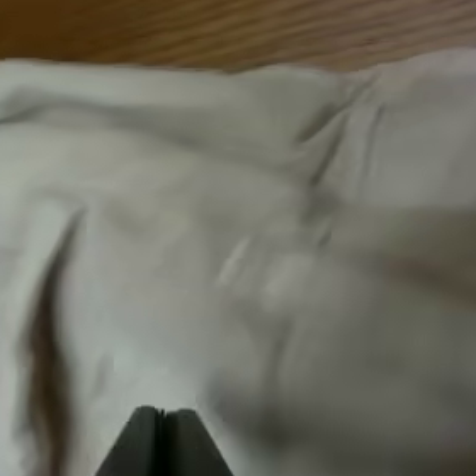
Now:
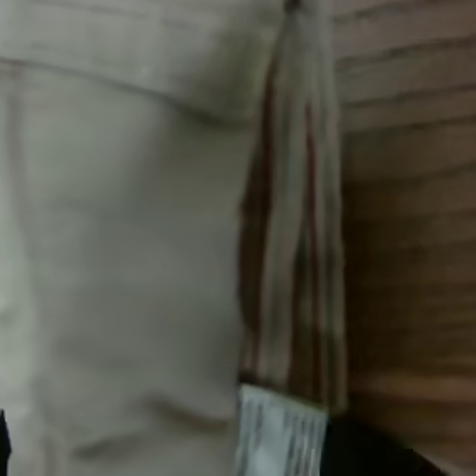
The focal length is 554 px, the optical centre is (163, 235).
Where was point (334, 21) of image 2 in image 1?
out of view
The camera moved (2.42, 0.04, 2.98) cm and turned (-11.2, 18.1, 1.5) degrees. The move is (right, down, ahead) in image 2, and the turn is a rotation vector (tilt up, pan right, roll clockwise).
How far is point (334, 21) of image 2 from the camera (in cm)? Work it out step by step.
In image 1: out of view, so can't triangulate
Estimated depth ≈ 13.3 cm
